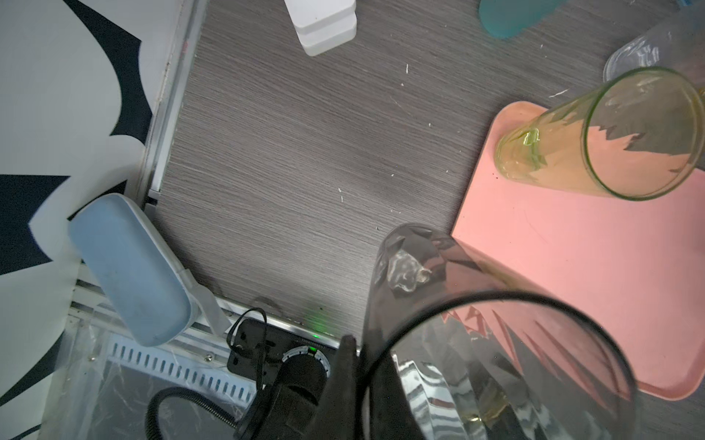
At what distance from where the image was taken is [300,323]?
0.330 m

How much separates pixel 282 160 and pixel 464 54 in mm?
251

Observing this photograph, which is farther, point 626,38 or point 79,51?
point 626,38

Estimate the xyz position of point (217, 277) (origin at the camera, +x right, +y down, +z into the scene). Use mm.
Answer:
(-190, 82, 323)

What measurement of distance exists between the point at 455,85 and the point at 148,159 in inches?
16.94

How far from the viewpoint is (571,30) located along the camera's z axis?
0.959ft

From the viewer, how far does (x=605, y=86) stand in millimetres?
164

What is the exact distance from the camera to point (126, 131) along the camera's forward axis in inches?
12.63

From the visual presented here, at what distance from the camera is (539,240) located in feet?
1.041

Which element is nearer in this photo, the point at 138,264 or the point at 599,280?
the point at 138,264

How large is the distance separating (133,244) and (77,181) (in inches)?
3.76

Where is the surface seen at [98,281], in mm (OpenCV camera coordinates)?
(-301, 76, 280)

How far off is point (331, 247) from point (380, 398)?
259 millimetres

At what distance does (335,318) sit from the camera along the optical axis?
0.330 metres

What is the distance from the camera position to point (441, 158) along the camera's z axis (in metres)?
0.308

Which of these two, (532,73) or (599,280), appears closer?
(532,73)

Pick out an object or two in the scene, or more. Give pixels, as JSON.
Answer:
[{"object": "tall transparent smoky grey tumbler", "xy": [496, 342]}]

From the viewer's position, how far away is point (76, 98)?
0.260 m
